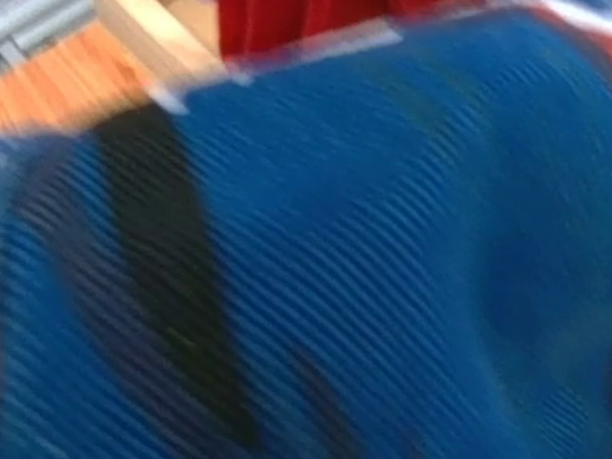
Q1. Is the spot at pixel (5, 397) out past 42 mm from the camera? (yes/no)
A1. Yes.

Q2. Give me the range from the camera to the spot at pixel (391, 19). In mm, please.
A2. 361 mm.

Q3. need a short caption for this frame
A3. Blurry close-up of blue fabric with a dark stripe

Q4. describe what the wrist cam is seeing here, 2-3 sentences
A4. A large piece of fabric with a fine diagonal ribbed look fills most of the view, mainly blue with a near-black stripe on the left. Behind it along the top are some red folded cloth, a light wooden piece, an orange-brown wood surface and something grey in the corner. The shot is blurry, so finer details are hard to make out.

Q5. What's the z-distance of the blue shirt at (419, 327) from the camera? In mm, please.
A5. 91 mm.

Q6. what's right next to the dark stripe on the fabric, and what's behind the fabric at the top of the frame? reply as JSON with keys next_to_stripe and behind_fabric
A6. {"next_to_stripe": "blue ribbed-looking fabric", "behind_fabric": "red folded cloth and light wood"}

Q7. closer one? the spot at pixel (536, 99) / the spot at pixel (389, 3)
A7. The spot at pixel (536, 99).

